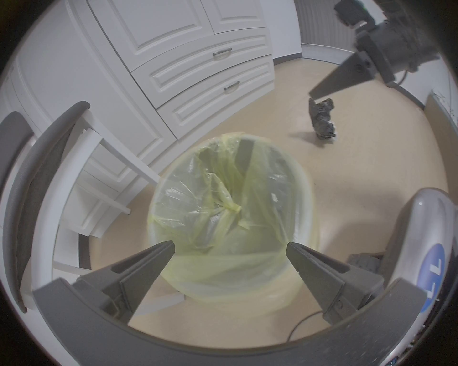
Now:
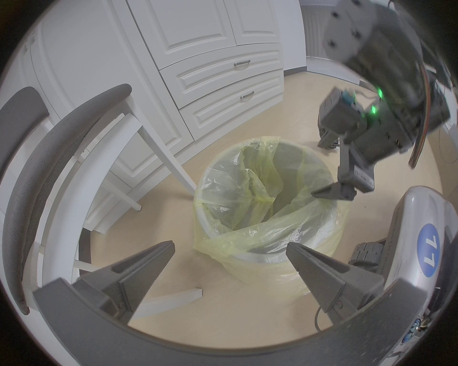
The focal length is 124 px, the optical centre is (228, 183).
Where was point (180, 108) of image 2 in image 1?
[157, 107]
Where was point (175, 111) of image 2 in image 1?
[152, 112]
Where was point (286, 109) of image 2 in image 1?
[277, 98]
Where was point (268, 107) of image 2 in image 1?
[258, 97]
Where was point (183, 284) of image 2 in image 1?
[168, 288]
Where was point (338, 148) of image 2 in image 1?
[334, 138]
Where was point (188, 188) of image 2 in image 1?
hidden
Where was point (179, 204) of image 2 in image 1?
hidden
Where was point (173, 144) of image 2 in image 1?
[155, 145]
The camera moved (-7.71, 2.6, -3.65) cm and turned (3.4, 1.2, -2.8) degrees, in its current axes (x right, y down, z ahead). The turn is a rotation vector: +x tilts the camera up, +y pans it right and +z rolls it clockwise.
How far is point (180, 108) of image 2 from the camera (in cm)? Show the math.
In image 1: (157, 107)
Lens distortion: too large to triangulate
Depth by eye: about 46.6 cm
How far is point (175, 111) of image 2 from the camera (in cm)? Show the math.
In image 1: (152, 112)
Lens distortion: too large to triangulate
Depth by eye: about 46.5 cm
